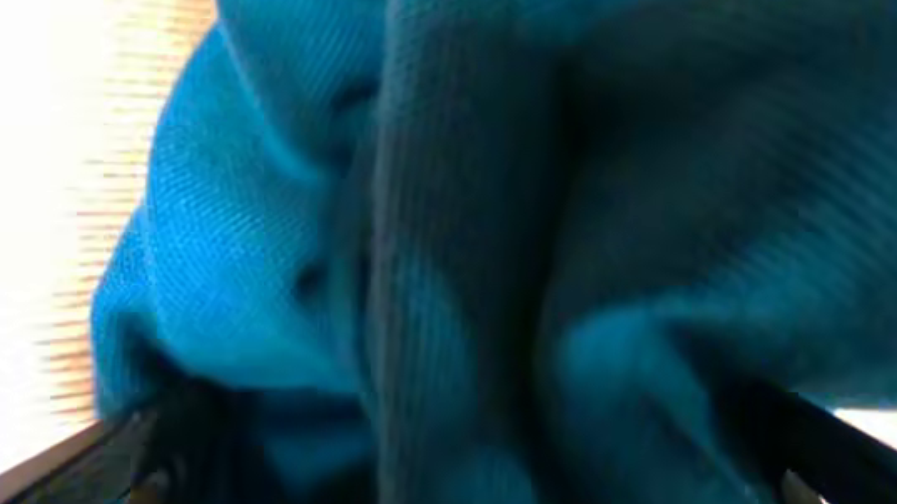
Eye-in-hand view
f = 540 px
gripper-frame in-plane end effector move to the blue fabric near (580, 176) - Right by 0.019 m, up by 0.037 m
approach-axis distance from the gripper tips to the blue fabric - 0.016 m
